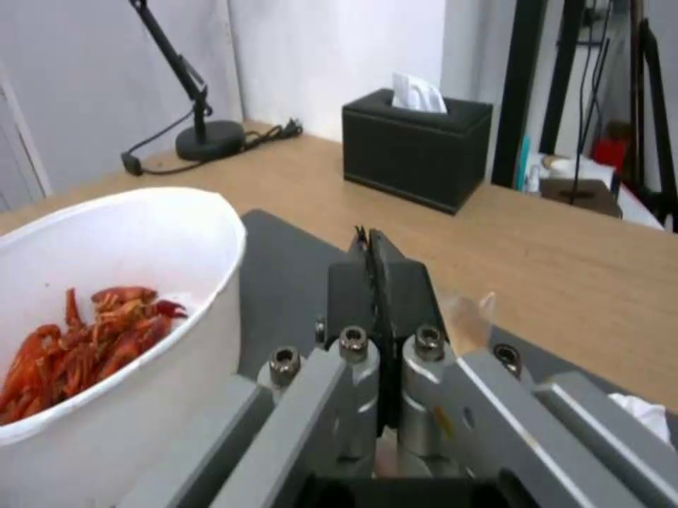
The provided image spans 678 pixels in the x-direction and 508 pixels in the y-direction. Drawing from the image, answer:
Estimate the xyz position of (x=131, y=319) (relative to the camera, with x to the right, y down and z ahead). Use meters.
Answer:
(-0.198, 0.048, 0.323)

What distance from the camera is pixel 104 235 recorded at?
1.128 feet

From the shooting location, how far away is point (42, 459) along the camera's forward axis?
0.18 meters

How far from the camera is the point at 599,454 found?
0.07 m

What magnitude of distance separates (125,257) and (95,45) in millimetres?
797

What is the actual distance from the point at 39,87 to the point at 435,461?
1046mm

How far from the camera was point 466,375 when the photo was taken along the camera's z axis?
2.98 inches

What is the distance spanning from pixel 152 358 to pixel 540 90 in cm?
115.0

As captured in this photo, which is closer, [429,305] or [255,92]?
[429,305]

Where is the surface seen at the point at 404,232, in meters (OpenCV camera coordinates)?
(0.085, -0.020, 0.466)

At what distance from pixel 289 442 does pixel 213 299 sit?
0.597ft

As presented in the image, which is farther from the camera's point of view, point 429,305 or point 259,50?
point 259,50

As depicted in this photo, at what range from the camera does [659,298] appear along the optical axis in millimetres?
355

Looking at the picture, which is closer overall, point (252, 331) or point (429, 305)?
point (429, 305)

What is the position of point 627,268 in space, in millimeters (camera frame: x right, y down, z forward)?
(325, 14, 389)

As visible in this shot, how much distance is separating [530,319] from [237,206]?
0.42 m

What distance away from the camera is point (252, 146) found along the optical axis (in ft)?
2.38

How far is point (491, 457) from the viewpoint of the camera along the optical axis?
70mm

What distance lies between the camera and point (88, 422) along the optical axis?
18.1cm

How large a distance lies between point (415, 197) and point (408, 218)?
3.7 cm

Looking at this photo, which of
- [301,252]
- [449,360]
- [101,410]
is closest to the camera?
[449,360]

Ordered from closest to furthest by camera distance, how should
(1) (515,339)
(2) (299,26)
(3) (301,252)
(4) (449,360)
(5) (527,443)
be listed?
(5) (527,443), (4) (449,360), (1) (515,339), (3) (301,252), (2) (299,26)

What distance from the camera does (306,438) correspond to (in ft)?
0.21
